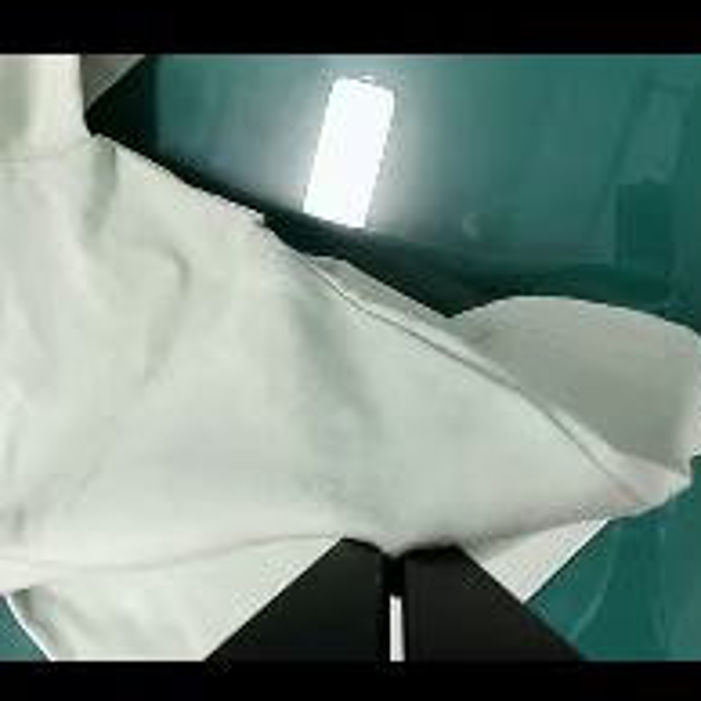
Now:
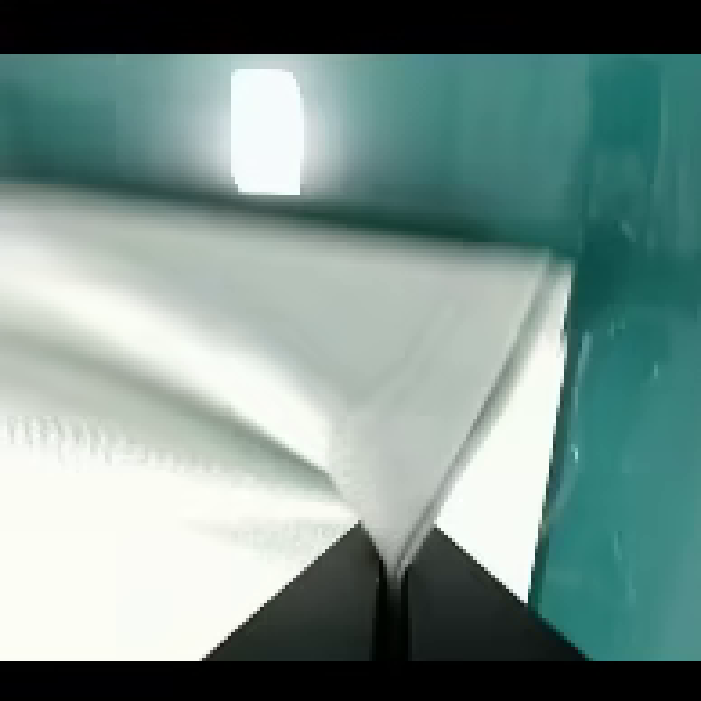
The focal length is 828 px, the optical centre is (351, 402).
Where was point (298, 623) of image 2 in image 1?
on the gripper
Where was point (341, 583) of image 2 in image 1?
on the gripper
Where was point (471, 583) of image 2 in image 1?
on the gripper
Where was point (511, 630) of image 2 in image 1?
on the gripper
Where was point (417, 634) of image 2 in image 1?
on the gripper
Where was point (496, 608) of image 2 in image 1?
on the gripper
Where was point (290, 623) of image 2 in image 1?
on the gripper
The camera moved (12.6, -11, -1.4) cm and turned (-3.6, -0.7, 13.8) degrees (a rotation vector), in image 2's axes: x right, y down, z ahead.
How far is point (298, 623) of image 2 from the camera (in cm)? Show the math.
Match in image 1: it moves with the camera, so can't triangulate
Estimated depth ~ 11.4 cm
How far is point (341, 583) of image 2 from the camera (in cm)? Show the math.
Match in image 1: it moves with the camera, so can't triangulate
Estimated depth ~ 12.8 cm
